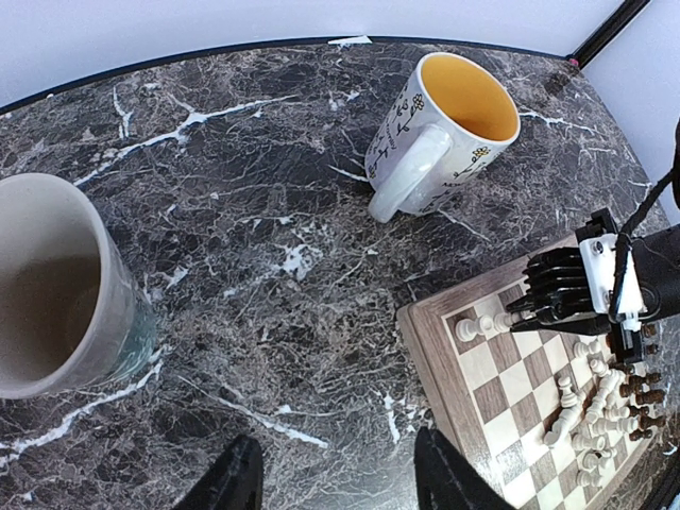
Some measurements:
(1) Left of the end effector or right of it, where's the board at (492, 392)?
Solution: Right.
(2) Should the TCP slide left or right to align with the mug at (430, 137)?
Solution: Right.
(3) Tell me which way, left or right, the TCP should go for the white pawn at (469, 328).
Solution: Right.
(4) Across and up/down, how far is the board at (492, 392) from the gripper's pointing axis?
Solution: 12.5 cm right, then 11.7 cm down.
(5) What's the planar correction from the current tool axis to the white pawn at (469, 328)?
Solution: 10.1 cm right, then 6.7 cm down.
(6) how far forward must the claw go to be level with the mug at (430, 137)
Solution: 16.4 cm.
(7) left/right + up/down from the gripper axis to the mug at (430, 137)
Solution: 5.9 cm right, then 6.8 cm up.
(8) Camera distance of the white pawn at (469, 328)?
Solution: 25.8 cm.
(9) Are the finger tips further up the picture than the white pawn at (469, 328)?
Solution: No.
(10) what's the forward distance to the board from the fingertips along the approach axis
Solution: 13.0 cm.
